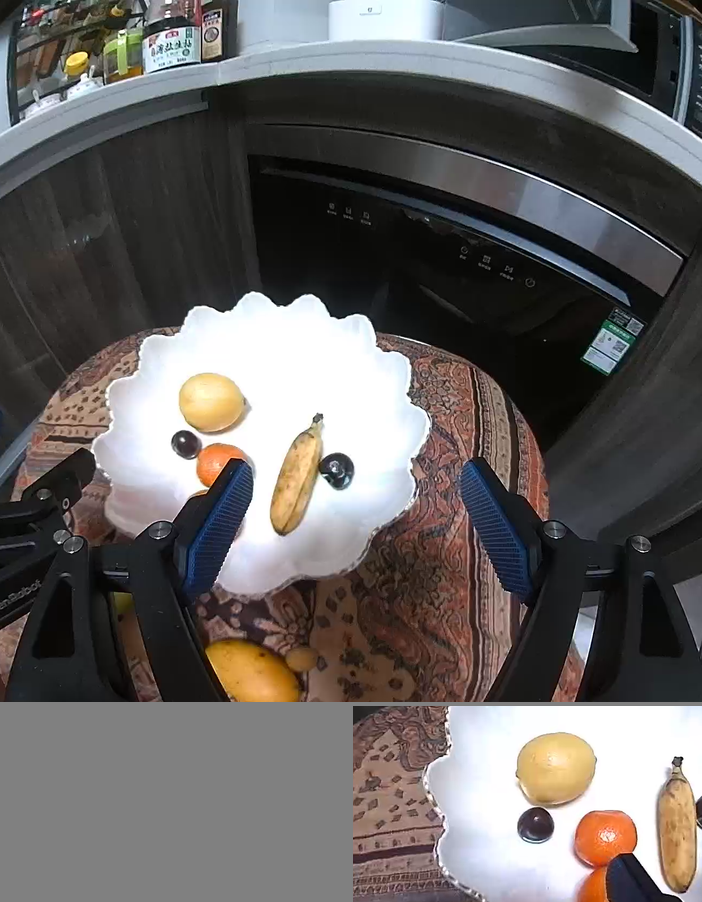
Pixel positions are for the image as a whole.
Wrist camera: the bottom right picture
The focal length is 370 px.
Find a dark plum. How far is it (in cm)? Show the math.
Pixel: (536, 825)
Edge pixels: (517, 825), (554, 825)
Apparent size = 554 − 517 = 37 px
Physical size ≈ 2.7 cm
Depth = focal length × physical size / apparent size = 370 × 2.7 / 37 = 27.0 cm
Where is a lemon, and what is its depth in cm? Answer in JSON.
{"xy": [555, 768], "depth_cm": 26.0}
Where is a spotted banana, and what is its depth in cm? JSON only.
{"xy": [677, 830], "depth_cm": 23.6}
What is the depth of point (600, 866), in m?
0.233
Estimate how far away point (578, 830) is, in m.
0.244
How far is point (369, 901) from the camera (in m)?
0.268
